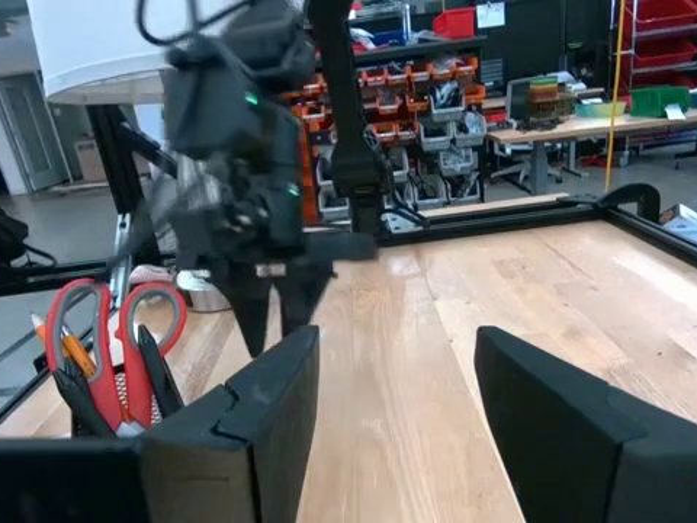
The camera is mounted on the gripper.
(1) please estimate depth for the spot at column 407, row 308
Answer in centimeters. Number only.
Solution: 52.9
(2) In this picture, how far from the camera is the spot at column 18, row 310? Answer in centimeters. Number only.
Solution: 307.8
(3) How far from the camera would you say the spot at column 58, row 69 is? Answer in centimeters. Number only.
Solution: 43.9
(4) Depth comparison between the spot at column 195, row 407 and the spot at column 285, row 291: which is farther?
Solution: spot at column 285, row 291
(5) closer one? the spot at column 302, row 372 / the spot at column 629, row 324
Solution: spot at column 302, row 372
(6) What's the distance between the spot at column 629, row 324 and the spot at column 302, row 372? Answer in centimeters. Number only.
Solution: 44.6
